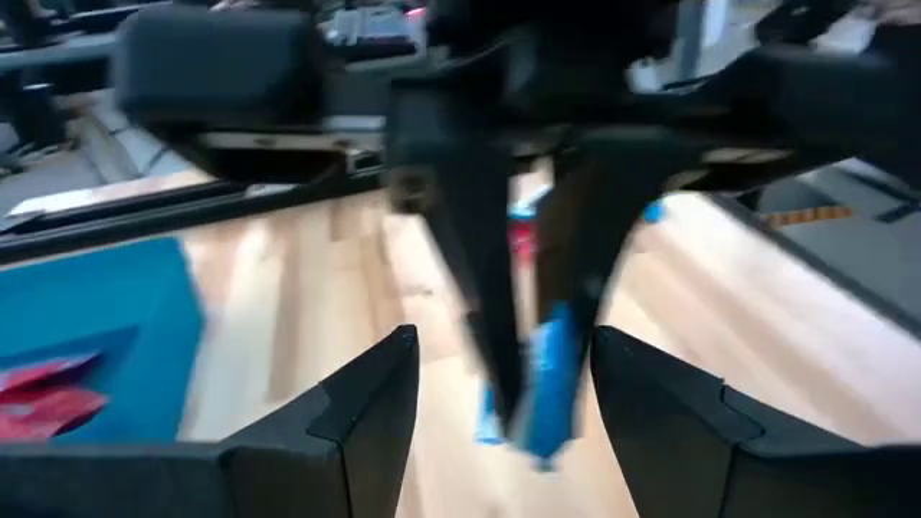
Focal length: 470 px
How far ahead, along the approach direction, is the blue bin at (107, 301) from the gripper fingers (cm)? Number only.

23.3

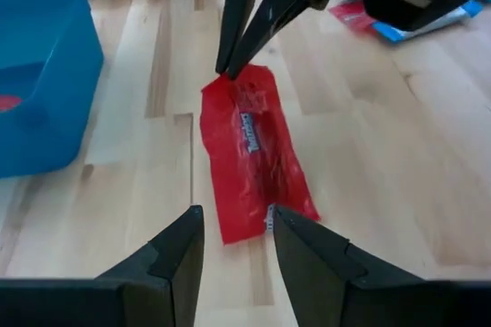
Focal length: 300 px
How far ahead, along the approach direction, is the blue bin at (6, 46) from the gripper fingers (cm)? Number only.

25.0

